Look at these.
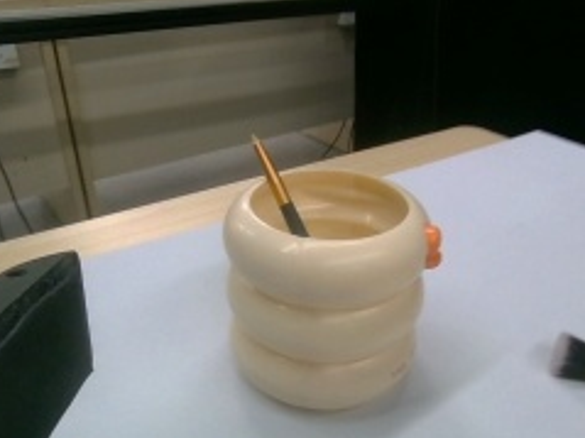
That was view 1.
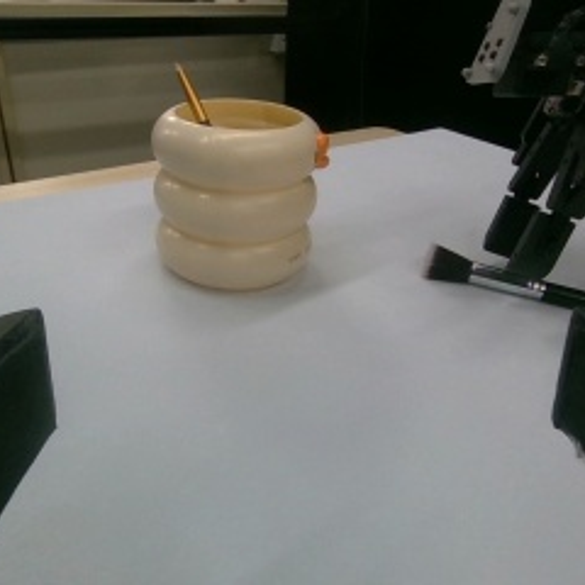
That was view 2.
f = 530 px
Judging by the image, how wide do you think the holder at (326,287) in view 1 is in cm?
9.2 centimetres
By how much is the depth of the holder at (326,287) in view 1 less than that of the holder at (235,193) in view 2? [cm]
6.7 centimetres
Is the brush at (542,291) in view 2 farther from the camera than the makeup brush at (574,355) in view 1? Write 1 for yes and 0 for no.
1
